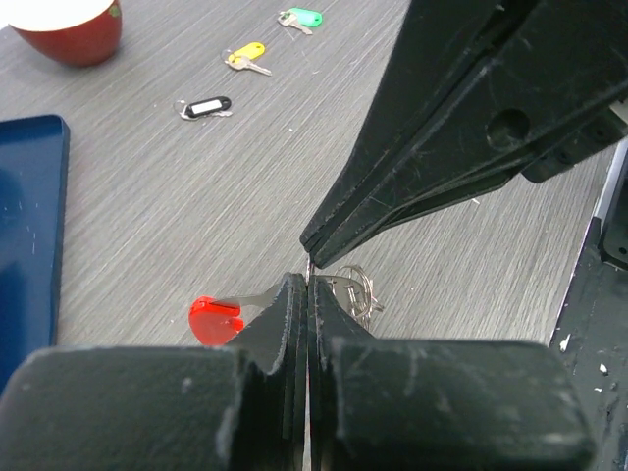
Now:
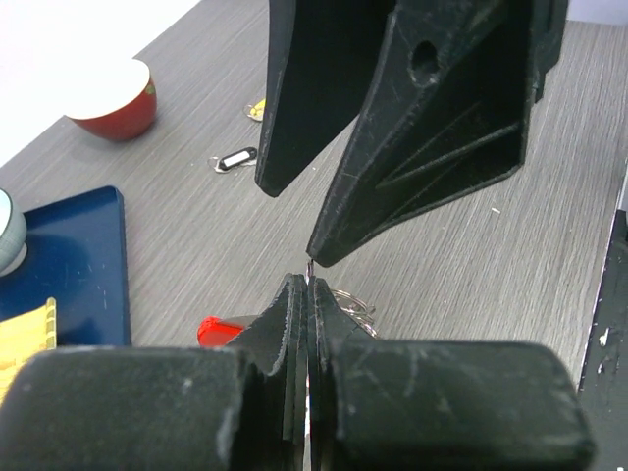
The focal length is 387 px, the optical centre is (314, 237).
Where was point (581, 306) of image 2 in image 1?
[547, 309]
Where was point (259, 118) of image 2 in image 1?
[237, 66]
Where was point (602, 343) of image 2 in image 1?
[563, 349]
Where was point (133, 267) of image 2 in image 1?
[73, 210]
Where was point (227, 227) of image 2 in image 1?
[186, 180]
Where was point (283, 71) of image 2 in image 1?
moved
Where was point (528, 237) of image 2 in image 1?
[504, 233]
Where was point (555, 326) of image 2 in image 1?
[520, 326]
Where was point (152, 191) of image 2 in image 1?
[105, 129]
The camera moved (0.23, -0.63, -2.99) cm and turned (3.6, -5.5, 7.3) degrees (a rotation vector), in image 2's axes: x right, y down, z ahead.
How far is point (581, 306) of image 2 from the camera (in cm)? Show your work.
Same point in image 1: (547, 309)
Lens distortion: small
Corrected for the turn = (547, 309) rotated by (-3.6, 5.5, -7.3) degrees = (614, 305)
Shift in x = 614 − 581 = 33 px
Pixels from centre = 614 − 314 = 300 px
Depth = (focal length × move right − pixels from centre × move ahead) / shift = (387 × 0.23 − 300 × (-2.99)) / 33 = (89.01 − (-897)) / 33 = 986.01 / 33 = 29.9 cm
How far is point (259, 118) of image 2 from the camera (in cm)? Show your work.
Same point in image 1: (237, 66)
Lens distortion: small
Corrected for the turn = (237, 66) rotated by (-3.6, 5.5, -7.3) degrees = (258, 105)
Shift in y = 105 − 118 = -13 px
Pixels from centre = 105 − 237 = -132 px
Depth = (focal length × move down − pixels from centre × move ahead) / shift = (387 × (-0.63) − (-132) × (-2.99)) / (-13) = (-243.81 − 394.68) / (-13) = -638.49 / (-13) = 49.1 cm
